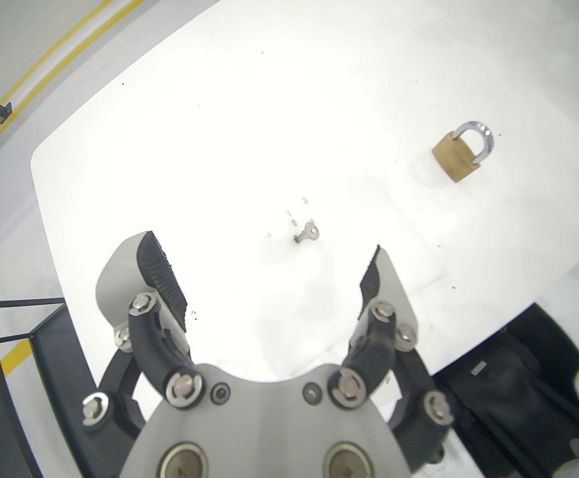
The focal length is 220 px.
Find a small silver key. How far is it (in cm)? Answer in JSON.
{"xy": [309, 232], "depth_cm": 24.3}
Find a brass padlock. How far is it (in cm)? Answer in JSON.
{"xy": [459, 153], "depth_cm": 20.2}
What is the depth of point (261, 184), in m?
0.266
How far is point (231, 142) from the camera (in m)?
0.282
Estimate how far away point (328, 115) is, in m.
0.264
